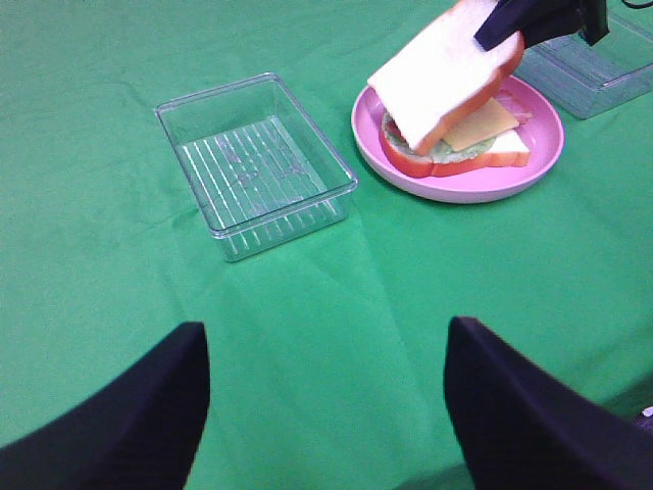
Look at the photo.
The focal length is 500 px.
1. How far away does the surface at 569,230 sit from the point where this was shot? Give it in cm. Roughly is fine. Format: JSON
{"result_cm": 46}
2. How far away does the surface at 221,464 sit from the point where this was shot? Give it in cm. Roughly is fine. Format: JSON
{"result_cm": 33}
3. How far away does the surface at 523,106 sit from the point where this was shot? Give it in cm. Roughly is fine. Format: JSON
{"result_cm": 53}
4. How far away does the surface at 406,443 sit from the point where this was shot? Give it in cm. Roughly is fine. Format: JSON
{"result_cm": 34}
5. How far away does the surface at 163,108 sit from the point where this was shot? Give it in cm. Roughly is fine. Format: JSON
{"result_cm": 51}
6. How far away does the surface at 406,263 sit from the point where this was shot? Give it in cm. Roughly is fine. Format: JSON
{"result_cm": 44}
